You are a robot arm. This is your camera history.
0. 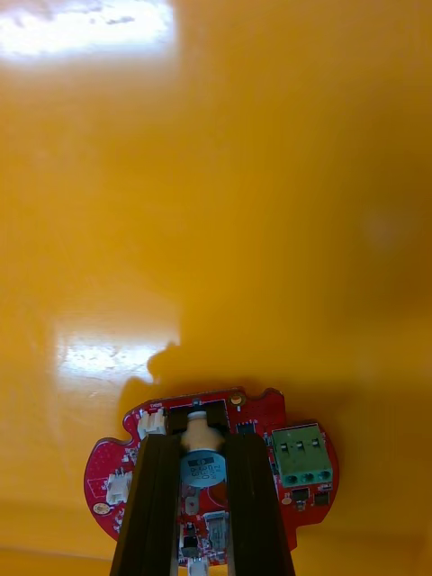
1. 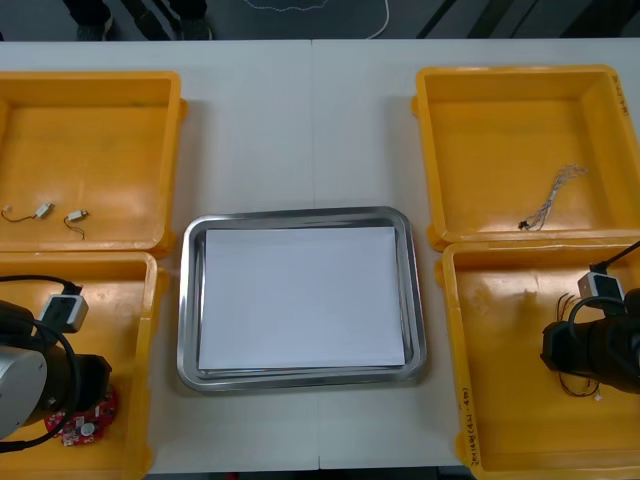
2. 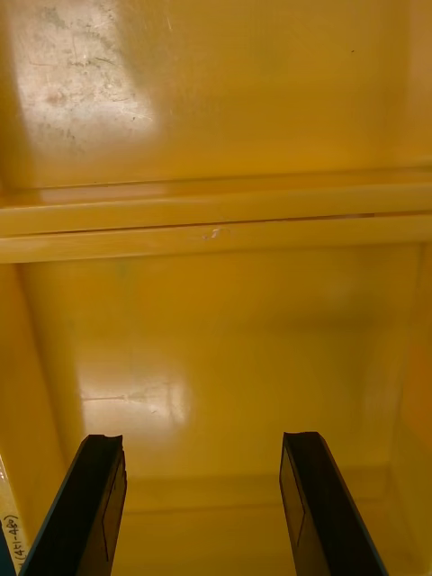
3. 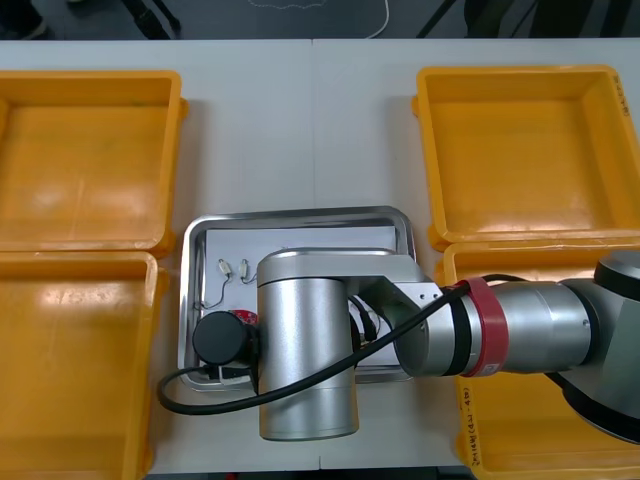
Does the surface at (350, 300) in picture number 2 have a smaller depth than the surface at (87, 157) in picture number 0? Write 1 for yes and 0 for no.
0
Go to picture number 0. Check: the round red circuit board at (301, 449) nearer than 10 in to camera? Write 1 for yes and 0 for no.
1
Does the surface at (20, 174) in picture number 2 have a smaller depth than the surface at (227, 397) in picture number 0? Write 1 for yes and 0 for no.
0
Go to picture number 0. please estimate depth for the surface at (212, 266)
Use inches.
About 4.1 in
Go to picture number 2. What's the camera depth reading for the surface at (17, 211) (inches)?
About 7.3 in
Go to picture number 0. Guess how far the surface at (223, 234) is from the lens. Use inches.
About 3.9 in
